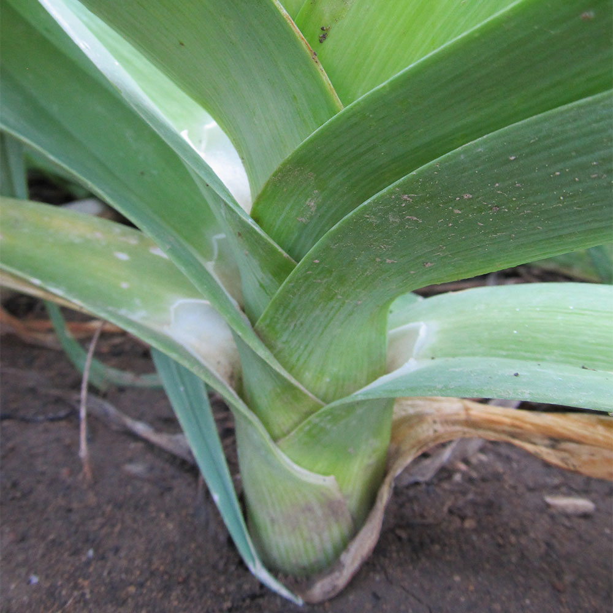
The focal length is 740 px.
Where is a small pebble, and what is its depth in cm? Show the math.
Position in the image: (571, 505)
Opposite edges: (545, 501), (595, 508)
Span in pixels = sqrt((595 - 545)^2 + (508 - 501)^2) = 50 px
Actual span: about 1.4 cm
Distance from the camera = focal length * actual span / span in pixels = 740 * 1.4 / 50 = 20.7 cm
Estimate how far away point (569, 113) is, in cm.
11.5
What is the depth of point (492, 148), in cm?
12.0
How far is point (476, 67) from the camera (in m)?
0.117
